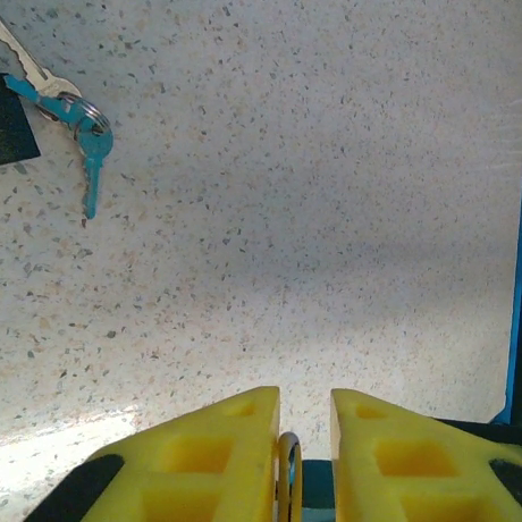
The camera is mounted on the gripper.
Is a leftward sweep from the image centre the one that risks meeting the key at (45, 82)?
yes

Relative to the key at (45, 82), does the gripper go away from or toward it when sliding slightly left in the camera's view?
toward

